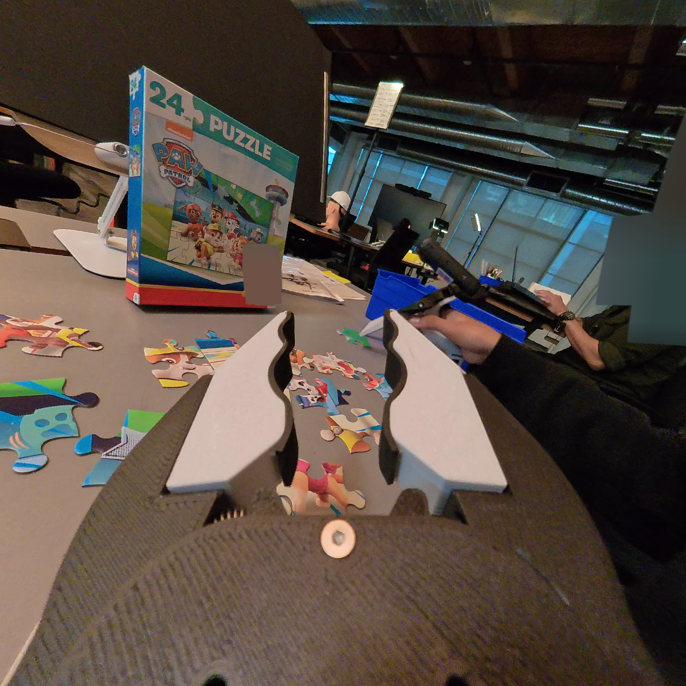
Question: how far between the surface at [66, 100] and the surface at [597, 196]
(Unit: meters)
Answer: 6.765 meters

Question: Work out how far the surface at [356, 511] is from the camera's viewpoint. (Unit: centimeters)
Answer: 19.4 centimeters

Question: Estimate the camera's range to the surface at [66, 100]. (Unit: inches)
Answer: 10.2 inches

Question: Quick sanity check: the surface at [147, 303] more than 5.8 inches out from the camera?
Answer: yes

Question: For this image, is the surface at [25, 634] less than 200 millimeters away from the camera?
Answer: yes

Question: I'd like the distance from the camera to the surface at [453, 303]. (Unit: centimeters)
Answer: 68.6 centimeters

